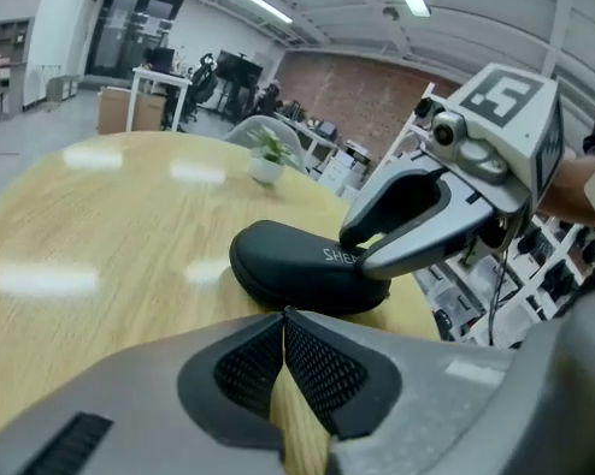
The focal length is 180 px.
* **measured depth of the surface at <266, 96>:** 235.9 cm.
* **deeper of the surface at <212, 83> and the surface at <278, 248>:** The surface at <212, 83>.
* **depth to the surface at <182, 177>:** 21.9 cm.
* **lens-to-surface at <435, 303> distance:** 166.4 cm.
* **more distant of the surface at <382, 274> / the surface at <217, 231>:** The surface at <217, 231>.
